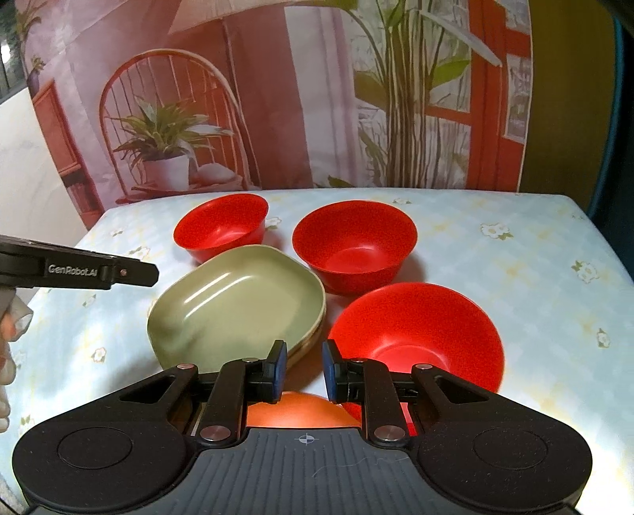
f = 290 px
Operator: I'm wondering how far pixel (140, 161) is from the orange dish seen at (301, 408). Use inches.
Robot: 27.1 in or so.
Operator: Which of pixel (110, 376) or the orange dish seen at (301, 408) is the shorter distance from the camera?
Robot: I'd say the orange dish seen at (301, 408).
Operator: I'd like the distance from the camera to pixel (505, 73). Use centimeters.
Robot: Looks like 29.7 cm.
